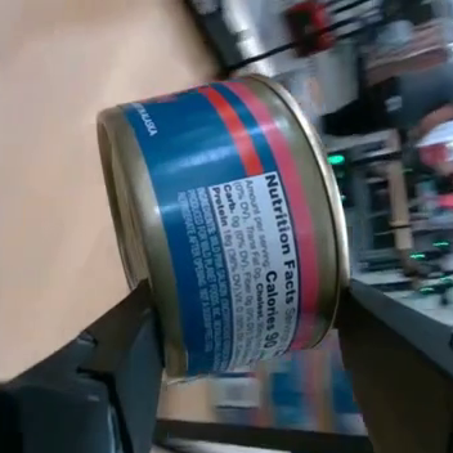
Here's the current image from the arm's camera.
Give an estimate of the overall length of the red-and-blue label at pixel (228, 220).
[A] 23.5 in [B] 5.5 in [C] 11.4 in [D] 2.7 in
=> D
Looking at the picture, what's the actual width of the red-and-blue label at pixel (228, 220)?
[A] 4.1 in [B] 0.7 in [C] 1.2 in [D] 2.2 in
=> C
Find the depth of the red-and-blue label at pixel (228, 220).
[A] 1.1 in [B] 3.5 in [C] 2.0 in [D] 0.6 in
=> B
